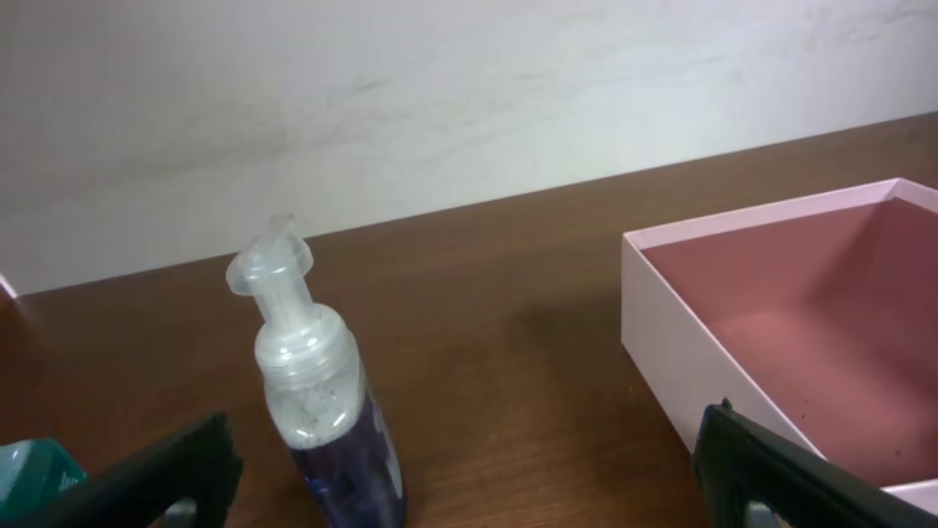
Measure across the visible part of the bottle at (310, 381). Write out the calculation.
True span ≈ 4.2 cm
Edges: (266, 398), (361, 363)
Span in the image = √((361 - 266)² + (398 - 363)²) = 101 px
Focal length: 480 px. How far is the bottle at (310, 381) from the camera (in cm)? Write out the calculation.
Distance from the camera = focal length × true span / span in the image = 480 × 4.2 / 101 = 20.0 cm
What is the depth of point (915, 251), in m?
0.305
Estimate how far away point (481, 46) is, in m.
0.551
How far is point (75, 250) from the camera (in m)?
0.609
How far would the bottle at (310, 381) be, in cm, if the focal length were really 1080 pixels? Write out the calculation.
Distance from the camera = focal length × true span / span in the image = 1080 × 4.2 / 101 = 44.9 cm
